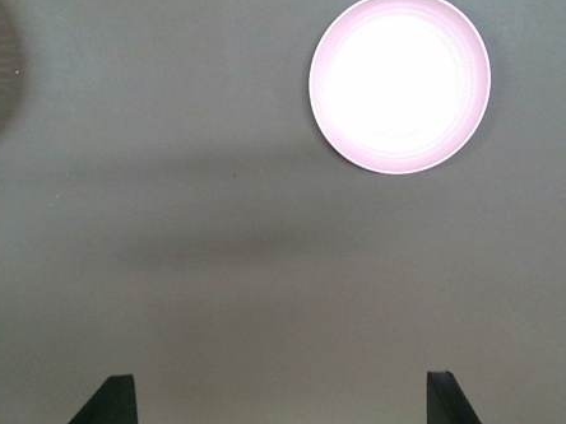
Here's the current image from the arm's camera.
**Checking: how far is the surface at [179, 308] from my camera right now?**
about 66.4 centimetres

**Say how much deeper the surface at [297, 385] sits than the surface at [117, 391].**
about 53.0 centimetres

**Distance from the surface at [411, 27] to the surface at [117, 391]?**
about 49.5 centimetres

